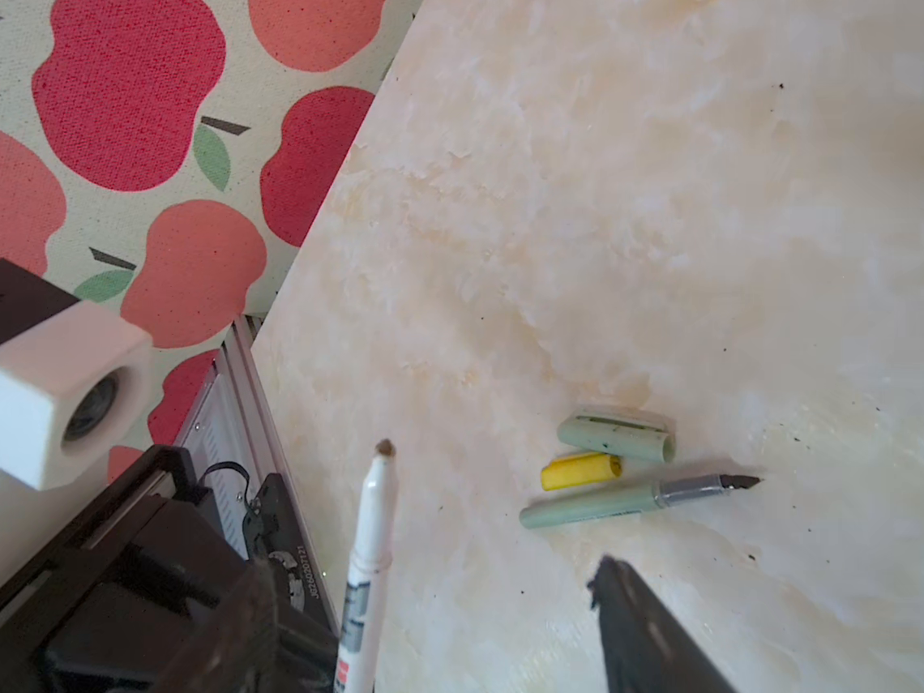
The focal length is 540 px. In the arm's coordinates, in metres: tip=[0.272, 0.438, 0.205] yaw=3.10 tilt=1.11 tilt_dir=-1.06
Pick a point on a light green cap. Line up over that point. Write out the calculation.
Light green cap: at (617, 438)
Going straight down, the gripper lands at: (777, 552)
Gap right in the image ≈ -0.056 m
Gap up in the image ≈ 0.047 m
Image right, in the arm's axes = (cos(yaw), sin(yaw)) = (cos(3.10), sin(3.10)) = (-0.999, 0.042)
Image up, in the arm's axes = (-sin(yaw), cos(yaw)) = (-0.042, -0.999)
Move = gap right × image right + gap up × image up = -0.056 × (-0.999, 0.042) + 0.047 × (-0.042, -0.999) = (0.054, -0.049) m
New position = tip + move = (0.272, 0.438) + (0.054, -0.049) = (0.326, 0.389) m
Distance to move = √(0.054² + (-0.049)²) = 0.073 m
Lined up already (within 0.02 m)? 0.073 ≥ 0.02, so no
